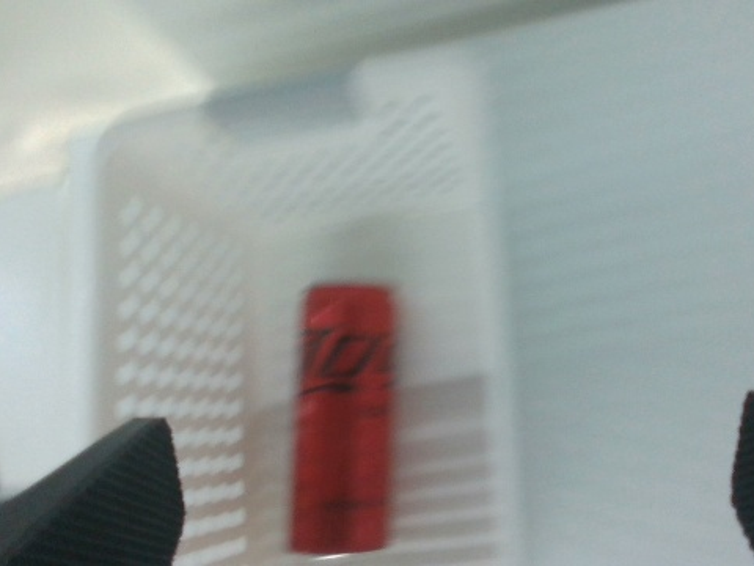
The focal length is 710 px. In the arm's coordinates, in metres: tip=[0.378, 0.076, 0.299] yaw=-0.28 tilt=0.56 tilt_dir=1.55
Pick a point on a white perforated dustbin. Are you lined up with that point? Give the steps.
White perforated dustbin: pixel (159, 299)
Where the gripper would land: (521, 421)
Offset right in the picture ≈ -0.170 m
Offset up in the picture ≈ 0.066 m
Picture right, in the arm's axes = (cos(yaw), sin(yaw)) = (cos(-0.28), sin(-0.28)) = (0.961, -0.276)
Picture up, in the arm's axes = (-sin(yaw), cos(yaw)) = (0.276, 0.961)
Move = offset right × picture right + offset up × picture up = -0.170 × (0.961, -0.276) + 0.066 × (0.276, 0.961) = (-0.145, 0.110) m
Goal = tip + move = (0.378, 0.076) + (-0.145, 0.110) = (0.233, 0.186) m
Length of the move = √((-0.145)² + 0.110²) = 0.182 m
Lined up (within 0.02 m)? 0.182 ≥ 0.02, so no
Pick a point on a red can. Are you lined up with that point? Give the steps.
Red can: pixel (343, 412)
Where the gripper would land: (521, 421)
Offset right in the picture ≈ -0.088 m
Offset up in the picture ≈ 0.008 m
Picture right, in the arm's axes = (cos(yaw), sin(yaw)) = (cos(-0.28), sin(-0.28)) = (0.961, -0.276)
Picture up, in the arm's axes = (-sin(yaw), cos(yaw)) = (0.276, 0.961)
Move = offset right × picture right + offset up × picture up = -0.088 × (0.961, -0.276) + 0.008 × (0.276, 0.961) = (-0.082, 0.032) m
Goal = tip + move = (0.378, 0.076) + (-0.082, 0.032) = (0.296, 0.108) m
Length of the move = √((-0.082)² + 0.032²) = 0.088 m
Lined up (within 0.02 m)? 0.088 ≥ 0.02, so no
